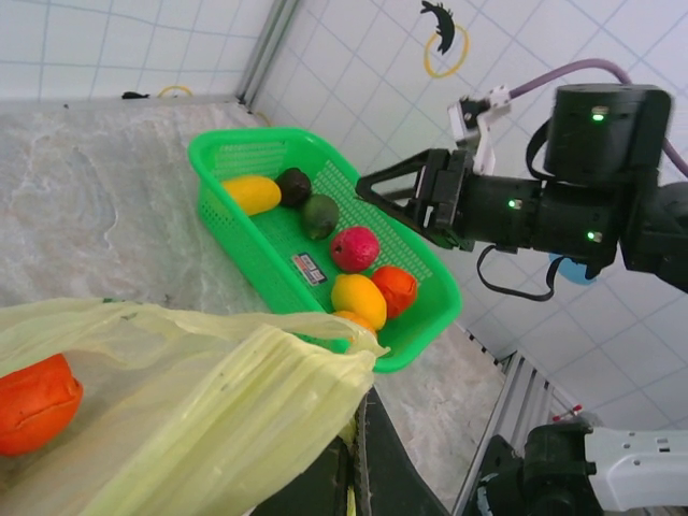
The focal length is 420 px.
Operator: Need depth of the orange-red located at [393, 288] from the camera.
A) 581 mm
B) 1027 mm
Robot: A) 581 mm
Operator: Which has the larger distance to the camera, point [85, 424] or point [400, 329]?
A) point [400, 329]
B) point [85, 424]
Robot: A) point [400, 329]
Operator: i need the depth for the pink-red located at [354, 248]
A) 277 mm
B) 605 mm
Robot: B) 605 mm
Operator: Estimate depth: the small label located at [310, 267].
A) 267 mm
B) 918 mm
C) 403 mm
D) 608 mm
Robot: D) 608 mm
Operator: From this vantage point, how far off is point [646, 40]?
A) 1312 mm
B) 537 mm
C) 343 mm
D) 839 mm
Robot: B) 537 mm
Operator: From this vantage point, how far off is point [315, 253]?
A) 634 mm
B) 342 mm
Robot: A) 634 mm
